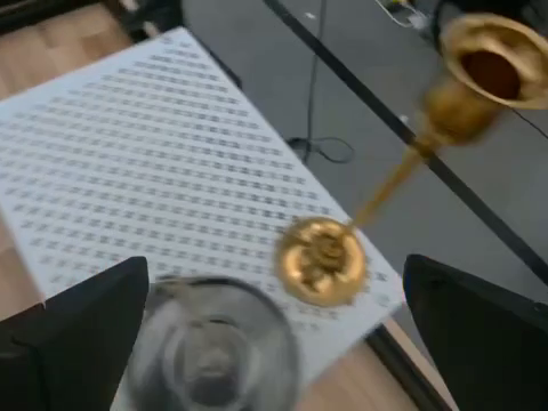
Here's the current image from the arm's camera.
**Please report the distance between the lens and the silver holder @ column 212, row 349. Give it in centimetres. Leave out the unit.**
23.4

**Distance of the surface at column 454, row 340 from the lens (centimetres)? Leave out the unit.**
8.9

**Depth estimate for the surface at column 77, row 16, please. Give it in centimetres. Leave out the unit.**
52.8

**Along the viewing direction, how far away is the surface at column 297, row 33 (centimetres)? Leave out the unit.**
181.4

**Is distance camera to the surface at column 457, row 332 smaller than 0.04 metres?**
nope

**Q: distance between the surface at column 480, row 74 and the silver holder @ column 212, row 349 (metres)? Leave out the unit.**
0.203

